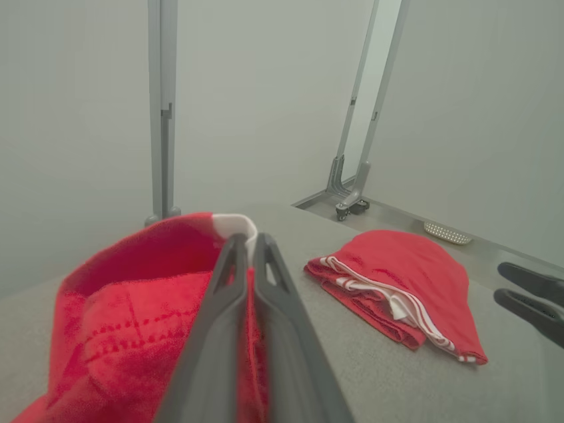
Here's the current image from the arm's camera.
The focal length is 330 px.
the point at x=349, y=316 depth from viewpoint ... 38.4 centimeters
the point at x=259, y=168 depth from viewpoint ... 108.7 centimeters
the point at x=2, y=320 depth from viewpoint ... 27.0 centimeters
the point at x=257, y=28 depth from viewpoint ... 84.4 centimeters
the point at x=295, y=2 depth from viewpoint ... 91.2 centimeters
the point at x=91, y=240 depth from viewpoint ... 68.5 centimeters
